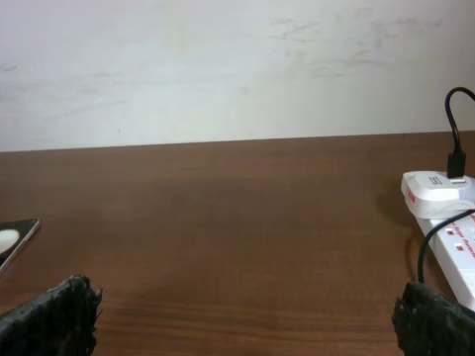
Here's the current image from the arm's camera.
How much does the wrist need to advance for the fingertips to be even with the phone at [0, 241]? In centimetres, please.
25.8 centimetres
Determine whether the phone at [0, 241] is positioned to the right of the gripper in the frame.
no
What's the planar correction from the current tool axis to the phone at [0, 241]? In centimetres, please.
left by 31.7 centimetres, down by 17.1 centimetres
